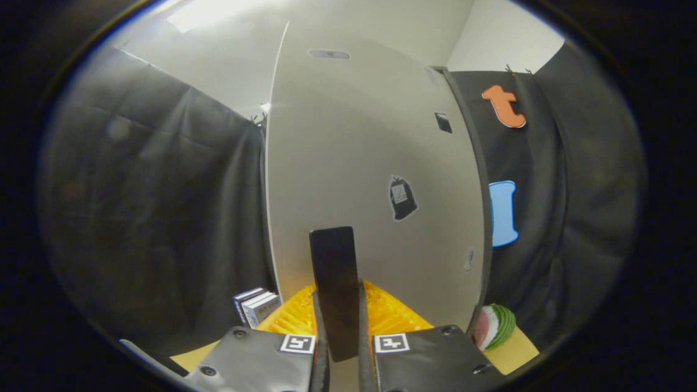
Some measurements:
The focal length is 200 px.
Can you see whether the surface at <218, 321> or the surface at <204, 100> is farther from the camera?
Answer: The more distant is the surface at <204, 100>.
Estimate the true distance between the surface at <190, 184> and the surface at <213, 210>. (Unit: centimetres)
Answer: I get 17.4 cm.
depth from camera for the surface at <256, 241>
(Unit: centimetres)
Answer: The depth is 94.2 cm.
